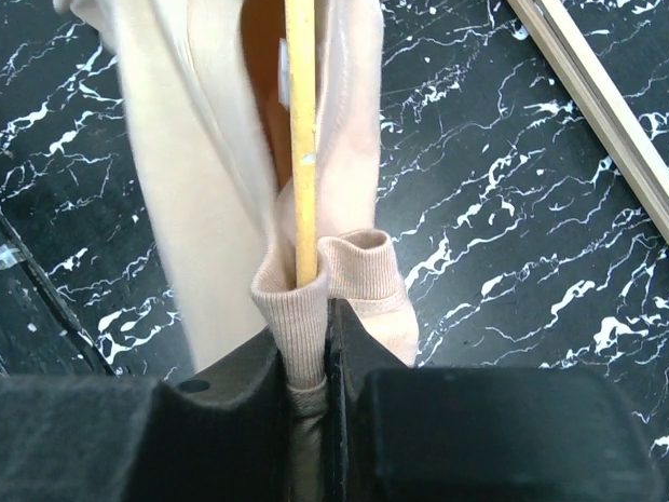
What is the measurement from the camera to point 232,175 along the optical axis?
0.561 feet

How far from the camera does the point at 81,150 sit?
0.39 meters

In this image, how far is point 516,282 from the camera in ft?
1.35

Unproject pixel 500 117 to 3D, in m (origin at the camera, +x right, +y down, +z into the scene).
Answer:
(0.163, -0.131, 0.415)

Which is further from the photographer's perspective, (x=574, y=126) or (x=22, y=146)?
(x=574, y=126)

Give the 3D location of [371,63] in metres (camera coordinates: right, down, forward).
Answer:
(0.015, -0.073, 0.166)

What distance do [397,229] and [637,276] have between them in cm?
24.8

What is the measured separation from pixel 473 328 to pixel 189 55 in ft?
1.13

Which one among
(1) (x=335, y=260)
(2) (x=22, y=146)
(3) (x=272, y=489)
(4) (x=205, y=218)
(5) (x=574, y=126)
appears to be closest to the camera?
(3) (x=272, y=489)

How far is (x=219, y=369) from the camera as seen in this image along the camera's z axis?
86mm

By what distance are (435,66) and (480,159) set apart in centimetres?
10.0

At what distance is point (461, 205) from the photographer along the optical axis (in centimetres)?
41.1

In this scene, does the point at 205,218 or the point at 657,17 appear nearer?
the point at 205,218

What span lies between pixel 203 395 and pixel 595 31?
0.53 m

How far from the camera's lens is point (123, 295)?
1.292ft

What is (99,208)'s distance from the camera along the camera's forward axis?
394 mm

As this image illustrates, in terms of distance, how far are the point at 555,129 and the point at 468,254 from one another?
0.15m

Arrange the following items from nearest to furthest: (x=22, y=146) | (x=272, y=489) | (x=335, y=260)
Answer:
(x=272, y=489)
(x=335, y=260)
(x=22, y=146)

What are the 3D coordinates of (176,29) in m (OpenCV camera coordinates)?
(-0.062, -0.086, 0.166)

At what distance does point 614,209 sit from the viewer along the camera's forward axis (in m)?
0.42

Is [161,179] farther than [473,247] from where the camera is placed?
No

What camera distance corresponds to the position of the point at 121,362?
0.39 meters

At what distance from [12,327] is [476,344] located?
43.7cm
